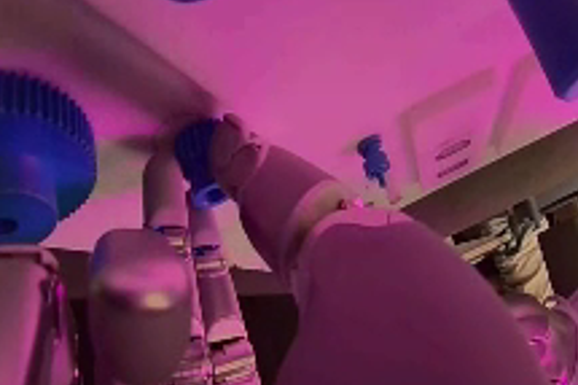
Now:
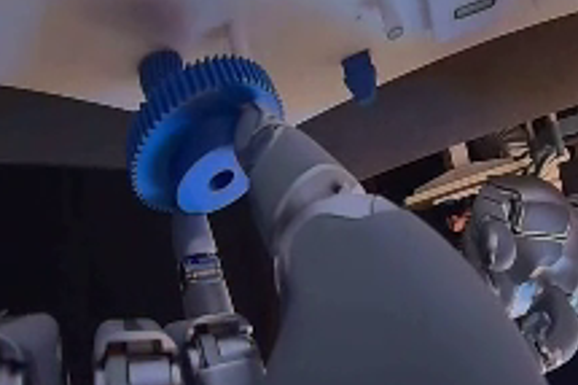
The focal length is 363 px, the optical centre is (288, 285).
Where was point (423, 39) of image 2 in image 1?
[416, 189]
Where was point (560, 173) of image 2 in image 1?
[540, 247]
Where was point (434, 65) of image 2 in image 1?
[422, 201]
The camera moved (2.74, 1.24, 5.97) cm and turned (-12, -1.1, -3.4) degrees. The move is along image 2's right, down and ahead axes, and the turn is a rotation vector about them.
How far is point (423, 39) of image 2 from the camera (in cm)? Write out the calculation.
In image 1: (416, 189)
Lens distortion: too large to triangulate
Depth ≈ 20.5 cm
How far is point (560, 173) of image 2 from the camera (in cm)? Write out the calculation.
In image 1: (540, 247)
Lens distortion: too large to triangulate
Depth ≈ 122.6 cm
